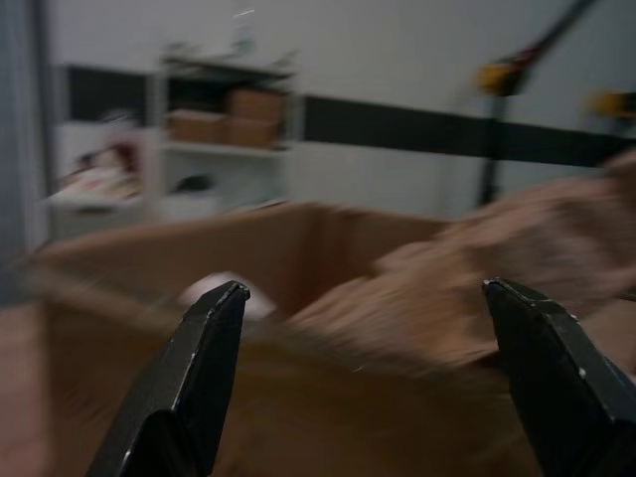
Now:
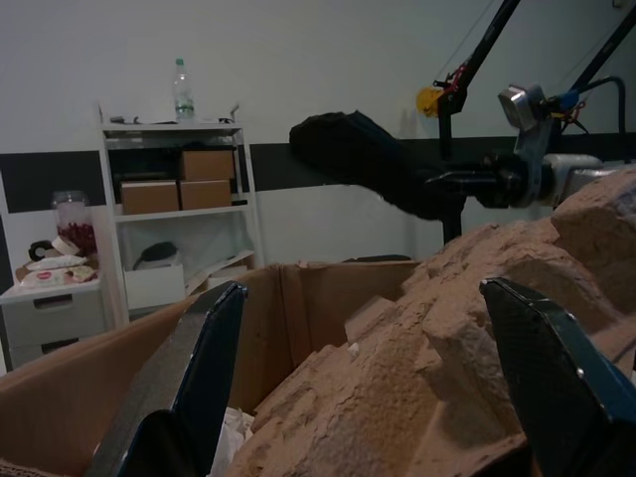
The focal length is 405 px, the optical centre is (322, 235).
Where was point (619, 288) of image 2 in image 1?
out of view
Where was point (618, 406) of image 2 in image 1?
on the gripper
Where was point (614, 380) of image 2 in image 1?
on the gripper
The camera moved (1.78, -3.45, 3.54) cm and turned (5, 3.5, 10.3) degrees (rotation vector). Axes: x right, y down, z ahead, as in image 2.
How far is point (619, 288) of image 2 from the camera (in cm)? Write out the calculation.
Same point in image 1: out of view, so can't triangulate
Depth ≈ 17.9 cm
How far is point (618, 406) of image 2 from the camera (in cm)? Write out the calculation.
Same point in image 1: it moves with the camera, so can't triangulate
Depth ≈ 6.6 cm
